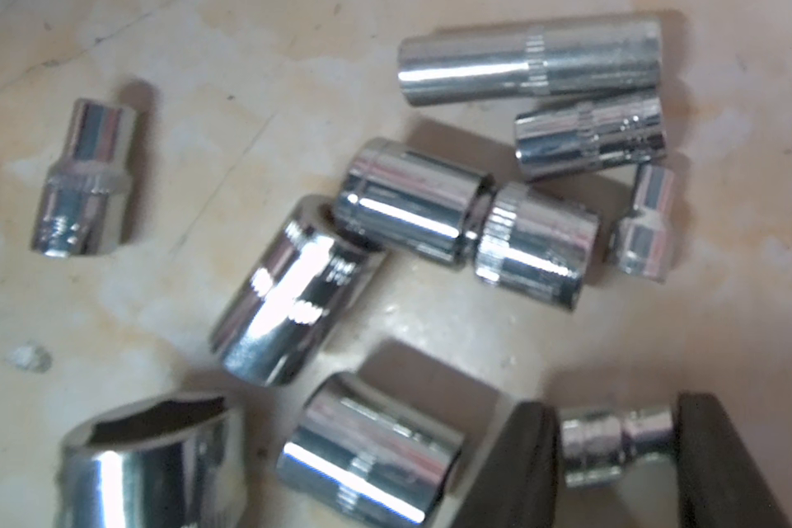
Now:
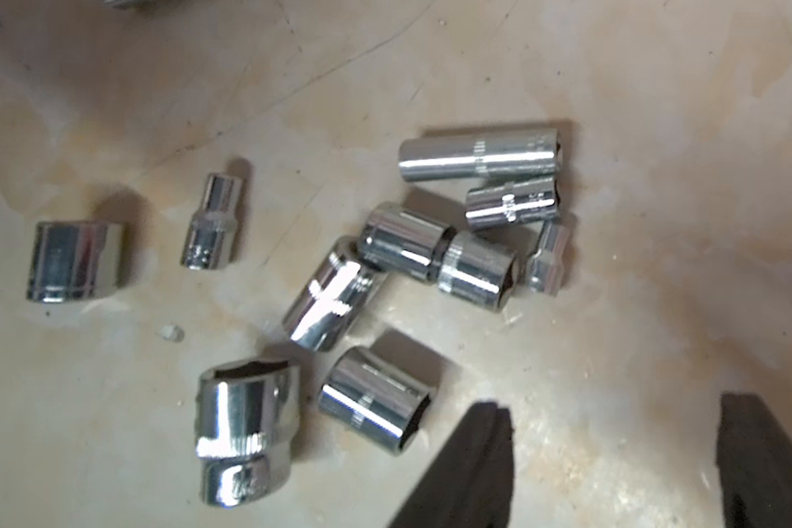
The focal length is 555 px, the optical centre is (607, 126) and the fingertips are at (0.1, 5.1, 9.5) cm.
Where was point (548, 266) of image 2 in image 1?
[653, 235]
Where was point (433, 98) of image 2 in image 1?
out of view
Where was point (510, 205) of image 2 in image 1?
[590, 137]
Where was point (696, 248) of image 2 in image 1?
out of view
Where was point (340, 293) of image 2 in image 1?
[306, 288]
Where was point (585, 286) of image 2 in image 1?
[703, 263]
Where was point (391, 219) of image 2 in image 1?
[390, 166]
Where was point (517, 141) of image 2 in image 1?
[596, 36]
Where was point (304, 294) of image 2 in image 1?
[245, 291]
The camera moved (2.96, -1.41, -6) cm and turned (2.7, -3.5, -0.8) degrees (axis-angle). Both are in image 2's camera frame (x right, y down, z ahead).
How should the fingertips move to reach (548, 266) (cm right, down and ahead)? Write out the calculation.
Match in image 1: (653, 235)
Lens distortion: small
Without the rotation = (653, 235) rotated by (-2.7, 3.5, 0.8) degrees = (686, 264)
Shift in x = 686 - 548 = 138 px
Pixels from centre = 686 - 607 = 79 px
Depth = (focal length * move right - pixels from centre * move ahead) / shift = (555 * 2.96 - 79 * (-6)) / 138 = (1642.8 - (-474)) / 138 = 2116.8 / 138 = 15.3 cm
Right of the camera ≈ -1.6 cm
Down from the camera ≈ 3.6 cm
From the fingertips = (right, down, depth) - fingertips = (-1.6, 3.6, 15.3) - (0.1, 5.1, 9.5) = (-1.7, -1.5, 5.8) cm
If I closed now, would that point be between the fingertips? no
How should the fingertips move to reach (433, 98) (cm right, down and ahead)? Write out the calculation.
Match in image 1: out of view, so can't triangulate
Estimated depth ≈ 17.2 cm
Right of the camera = (x - centre x) * depth / focal length = (433 - 607) * 17.2 / 555 = -5.4 cm
Down from the camera = (y - centre y) * depth / focal length = (98 - 126) * 17.2 / 555 = -0.9 cm
From the fingertips = (right, down, depth) - fingertips = (-5.4, -0.9, 17.2) - (0.1, 5.1, 9.5) = (-5.5, -6.0, 7.7) cm
If I closed now, would that point be between the fingertips? no
